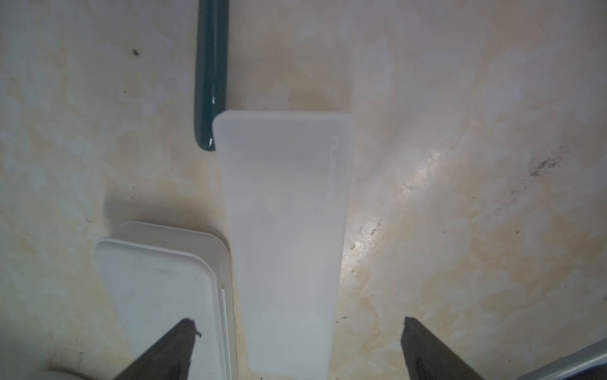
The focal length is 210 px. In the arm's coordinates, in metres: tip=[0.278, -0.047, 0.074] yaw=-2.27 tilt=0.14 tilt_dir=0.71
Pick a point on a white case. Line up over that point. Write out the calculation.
White case: at (157, 282)
Spot straight below the gripper: (313, 237)
Error right in the picture ≈ -0.108 m
Error up in the picture ≈ -0.030 m
Picture right, in the arm's axes = (cos(yaw), sin(yaw)) = (cos(-2.27), sin(-2.27)) = (-0.644, -0.765)
Picture up, in the arm's axes = (-sin(yaw), cos(yaw)) = (0.765, -0.644)
Move = error right × picture right + error up × picture up = -0.108 × (-0.644, -0.765) + (-0.030) × (0.765, -0.644) = (0.047, 0.102) m
Target = tip + move = (0.278, -0.047) + (0.047, 0.102) = (0.325, 0.055) m
Distance to move = √(0.047² + 0.102²) = 0.112 m
Lined up before moving (within 0.02 m)? 0.112 ≥ 0.02, so no
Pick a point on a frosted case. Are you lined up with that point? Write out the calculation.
Frosted case: at (286, 213)
Spot straight below the gripper: (313, 237)
Error right in the picture ≈ -0.019 m
Error up in the picture ≈ 0.015 m
Picture right, in the arm's axes = (cos(yaw), sin(yaw)) = (cos(-2.27), sin(-2.27)) = (-0.644, -0.765)
Picture up, in the arm's axes = (-sin(yaw), cos(yaw)) = (0.765, -0.644)
Move = error right × picture right + error up × picture up = -0.019 × (-0.644, -0.765) + 0.015 × (0.765, -0.644) = (0.024, 0.005) m
Target = tip + move = (0.278, -0.047) + (0.024, 0.005) = (0.302, -0.042) m
Distance to move = √(0.024² + 0.005²) = 0.025 m
Lined up (within 0.02 m)? 0.025 ≥ 0.02, so no
